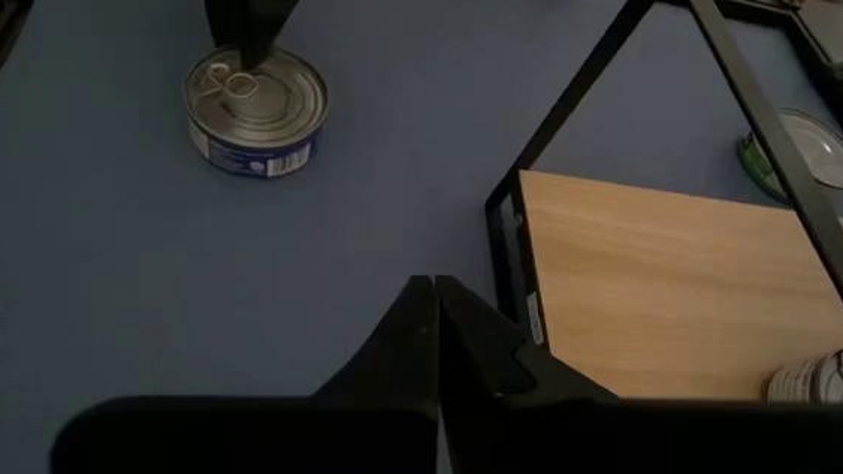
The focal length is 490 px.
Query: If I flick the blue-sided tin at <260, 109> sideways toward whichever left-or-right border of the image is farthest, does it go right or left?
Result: Right.
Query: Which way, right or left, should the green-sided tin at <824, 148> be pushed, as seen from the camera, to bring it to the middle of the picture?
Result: Left.
